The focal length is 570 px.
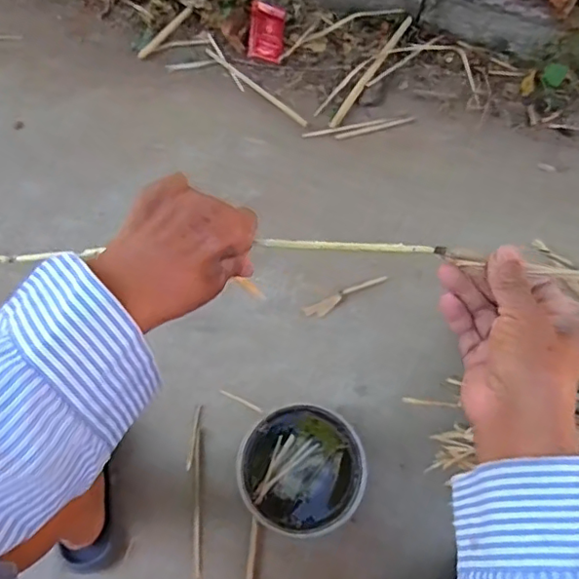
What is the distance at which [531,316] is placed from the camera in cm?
33.9

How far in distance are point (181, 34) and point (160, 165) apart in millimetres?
269

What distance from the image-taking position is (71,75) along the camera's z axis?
975 mm

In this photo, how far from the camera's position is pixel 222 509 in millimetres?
780

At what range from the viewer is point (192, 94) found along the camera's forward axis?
960mm

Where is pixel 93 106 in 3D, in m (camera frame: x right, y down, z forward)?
(-0.323, -0.301, 0.940)

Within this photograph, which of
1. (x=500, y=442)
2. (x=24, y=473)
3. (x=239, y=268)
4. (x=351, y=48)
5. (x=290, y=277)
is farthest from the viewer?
(x=351, y=48)

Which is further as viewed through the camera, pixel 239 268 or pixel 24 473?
pixel 239 268

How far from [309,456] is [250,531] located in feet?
0.425

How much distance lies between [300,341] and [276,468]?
0.188 m

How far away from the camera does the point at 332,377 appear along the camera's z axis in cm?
83.1

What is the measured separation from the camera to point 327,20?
1006mm

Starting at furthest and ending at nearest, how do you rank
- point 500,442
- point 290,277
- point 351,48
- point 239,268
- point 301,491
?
point 351,48
point 290,277
point 301,491
point 239,268
point 500,442

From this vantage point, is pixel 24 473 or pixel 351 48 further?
pixel 351 48

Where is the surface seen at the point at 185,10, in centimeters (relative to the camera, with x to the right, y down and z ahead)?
(-18.2, -49.1, 100.1)

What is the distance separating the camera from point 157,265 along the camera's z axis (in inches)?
13.76

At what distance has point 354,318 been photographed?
2.790 feet

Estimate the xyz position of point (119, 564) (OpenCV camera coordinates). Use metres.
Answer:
(-0.227, 0.368, 0.764)

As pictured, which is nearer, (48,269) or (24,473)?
(24,473)

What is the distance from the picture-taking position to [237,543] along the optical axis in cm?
76.9

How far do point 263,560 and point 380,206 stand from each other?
55.1cm

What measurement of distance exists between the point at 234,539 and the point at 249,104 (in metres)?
0.677

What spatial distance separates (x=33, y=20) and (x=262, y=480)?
89.5cm
